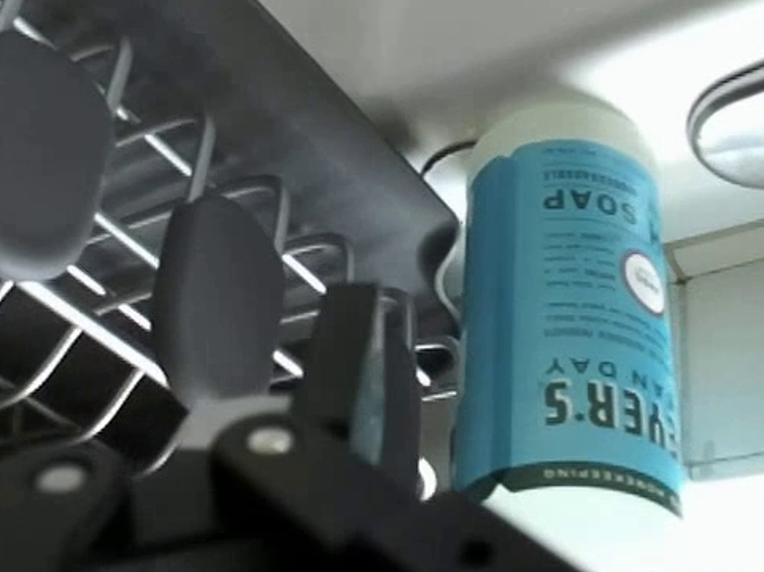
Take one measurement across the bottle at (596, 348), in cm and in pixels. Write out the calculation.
Real span ~ 5.7 cm
Edge pixels: (463, 343), (672, 351)
Span in pixels = sqrt((672 - 463)**2 + (351 - 343)**2) = 209 px
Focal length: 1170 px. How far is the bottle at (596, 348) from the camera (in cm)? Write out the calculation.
Distance from the camera = focal length * real span / span in pixels = 1170 * 5.7 / 209 = 31.9 cm
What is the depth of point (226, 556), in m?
0.113
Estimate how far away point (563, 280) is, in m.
0.317
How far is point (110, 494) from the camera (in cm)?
10.6
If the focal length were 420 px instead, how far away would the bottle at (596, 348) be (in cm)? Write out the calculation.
Distance from the camera = focal length * real span / span in pixels = 420 * 5.7 / 209 = 11.5 cm
